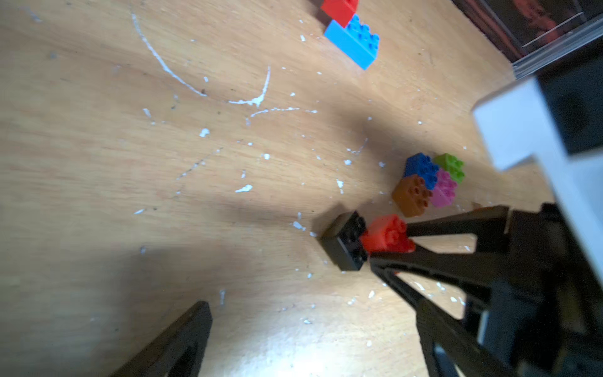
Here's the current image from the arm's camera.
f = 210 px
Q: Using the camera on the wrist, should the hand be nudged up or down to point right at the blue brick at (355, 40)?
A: Up.
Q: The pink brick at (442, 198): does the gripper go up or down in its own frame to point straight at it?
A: Down.
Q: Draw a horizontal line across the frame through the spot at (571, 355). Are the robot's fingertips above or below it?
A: Above.
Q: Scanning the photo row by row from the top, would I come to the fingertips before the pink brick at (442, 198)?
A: No.
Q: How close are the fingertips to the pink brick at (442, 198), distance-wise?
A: 9.1 inches.
